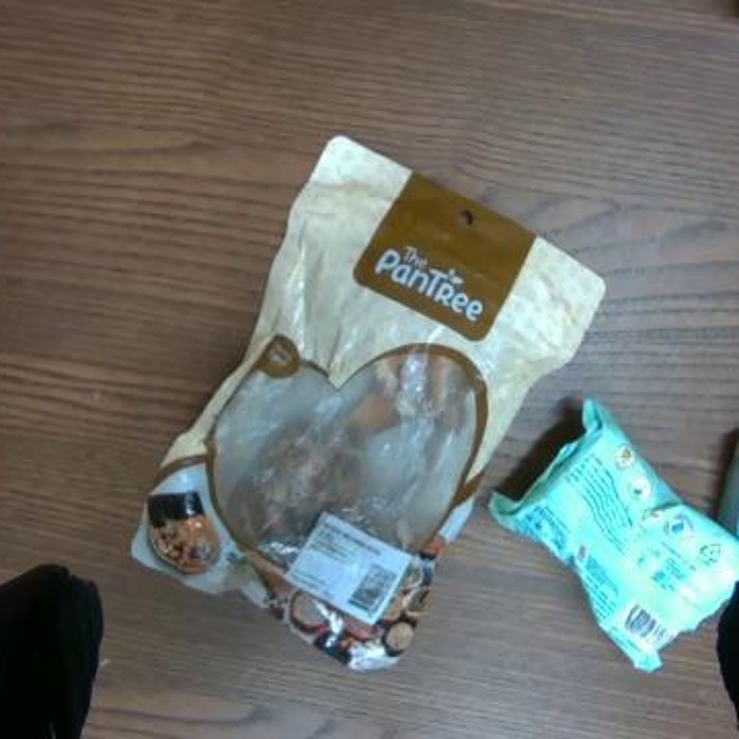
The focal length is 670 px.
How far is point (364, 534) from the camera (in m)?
0.307
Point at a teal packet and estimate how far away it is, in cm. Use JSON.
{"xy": [657, 563], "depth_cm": 31.0}
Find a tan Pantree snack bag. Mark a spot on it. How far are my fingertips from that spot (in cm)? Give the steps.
Where the fingertips would meet: pixel (395, 606), depth ≈ 9.5 cm
Tan Pantree snack bag: pixel (430, 306), depth ≈ 30.5 cm
Forward = object depth - fingertip depth = 30.5 - 9.5 = 21.0 cm
Right of the fingertips ≈ 1.3 cm
Down from the fingertips ≈ -6.3 cm
Total distance = √(forward² + right² + down²) = √(21.0² + 1.3² + (-6.3)²) = 22.0 cm
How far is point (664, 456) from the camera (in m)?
0.336
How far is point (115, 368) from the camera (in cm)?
34.5
